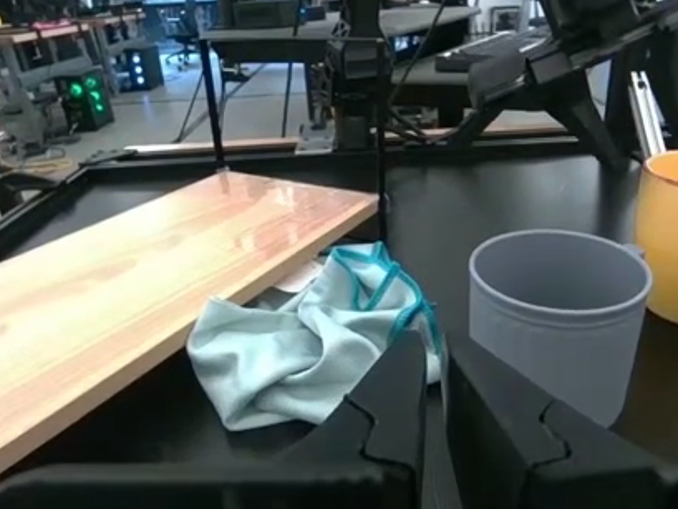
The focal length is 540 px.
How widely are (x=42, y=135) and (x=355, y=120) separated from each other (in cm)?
525.4

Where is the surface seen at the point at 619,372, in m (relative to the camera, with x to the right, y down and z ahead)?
(0.133, 0.056, 0.242)

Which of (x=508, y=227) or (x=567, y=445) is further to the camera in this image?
(x=508, y=227)

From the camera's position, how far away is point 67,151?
15.326 ft

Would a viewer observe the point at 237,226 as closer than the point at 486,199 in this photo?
Yes

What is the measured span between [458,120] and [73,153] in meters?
4.39

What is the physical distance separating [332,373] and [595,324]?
0.14 m

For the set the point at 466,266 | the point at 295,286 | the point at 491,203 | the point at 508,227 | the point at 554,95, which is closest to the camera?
the point at 554,95

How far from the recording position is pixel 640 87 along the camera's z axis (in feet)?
2.22

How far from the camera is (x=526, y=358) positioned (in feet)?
0.79

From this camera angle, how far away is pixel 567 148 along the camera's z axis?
0.73 m

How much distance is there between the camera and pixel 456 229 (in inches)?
20.44

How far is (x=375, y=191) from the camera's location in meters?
0.63

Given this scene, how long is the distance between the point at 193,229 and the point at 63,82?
216.26 inches

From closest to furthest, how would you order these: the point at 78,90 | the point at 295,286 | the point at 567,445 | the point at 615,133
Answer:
the point at 567,445
the point at 295,286
the point at 615,133
the point at 78,90

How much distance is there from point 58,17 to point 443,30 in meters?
4.77

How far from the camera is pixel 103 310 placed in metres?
0.35

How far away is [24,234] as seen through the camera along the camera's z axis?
603mm

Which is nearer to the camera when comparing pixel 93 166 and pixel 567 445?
pixel 567 445

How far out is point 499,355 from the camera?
0.25m

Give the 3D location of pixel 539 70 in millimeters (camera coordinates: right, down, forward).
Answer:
(125, -114, 325)

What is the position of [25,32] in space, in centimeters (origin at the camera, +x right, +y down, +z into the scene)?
(-258.4, -184.1, 469.0)

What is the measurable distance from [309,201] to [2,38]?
525.6 cm
